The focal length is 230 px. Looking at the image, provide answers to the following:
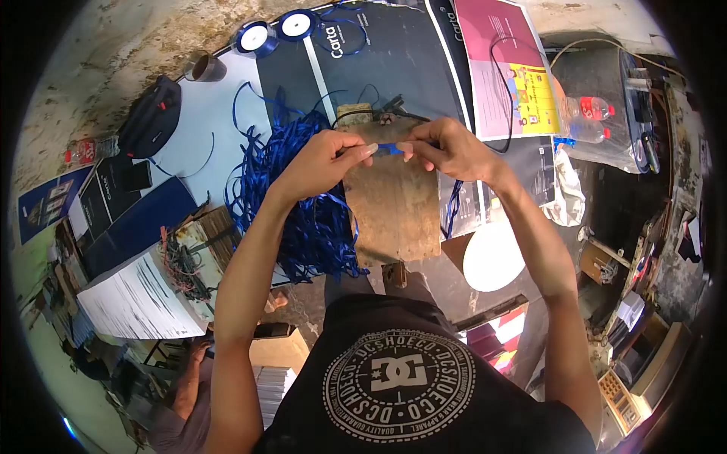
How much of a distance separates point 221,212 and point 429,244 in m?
0.444

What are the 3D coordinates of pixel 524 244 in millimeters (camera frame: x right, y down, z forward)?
(232, 26, 275)

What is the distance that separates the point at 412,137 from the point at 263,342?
1.875 m

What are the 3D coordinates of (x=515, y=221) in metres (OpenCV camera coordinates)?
(0.207, -0.006, 0.267)

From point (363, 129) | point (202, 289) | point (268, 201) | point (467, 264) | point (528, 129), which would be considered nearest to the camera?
point (268, 201)

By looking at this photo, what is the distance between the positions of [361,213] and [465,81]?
0.379 meters

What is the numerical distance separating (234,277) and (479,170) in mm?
327

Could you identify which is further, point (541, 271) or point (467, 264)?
point (467, 264)

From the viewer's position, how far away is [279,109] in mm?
402

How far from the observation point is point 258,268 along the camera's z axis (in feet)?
0.877

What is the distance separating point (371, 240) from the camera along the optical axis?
1.323 ft

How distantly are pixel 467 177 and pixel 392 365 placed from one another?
263 mm

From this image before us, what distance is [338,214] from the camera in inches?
18.21

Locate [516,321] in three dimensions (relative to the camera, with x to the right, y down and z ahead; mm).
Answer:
(1538, 959, 1813)

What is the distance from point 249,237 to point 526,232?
35.8 cm

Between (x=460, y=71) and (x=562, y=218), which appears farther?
(x=562, y=218)

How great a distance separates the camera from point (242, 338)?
0.262 m

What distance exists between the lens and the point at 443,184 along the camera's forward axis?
493 millimetres

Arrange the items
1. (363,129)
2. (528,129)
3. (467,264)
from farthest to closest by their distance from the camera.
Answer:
(467,264)
(528,129)
(363,129)

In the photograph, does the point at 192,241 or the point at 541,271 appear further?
the point at 192,241

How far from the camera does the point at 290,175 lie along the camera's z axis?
0.817 feet

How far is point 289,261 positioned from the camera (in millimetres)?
503

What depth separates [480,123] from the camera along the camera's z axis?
438mm
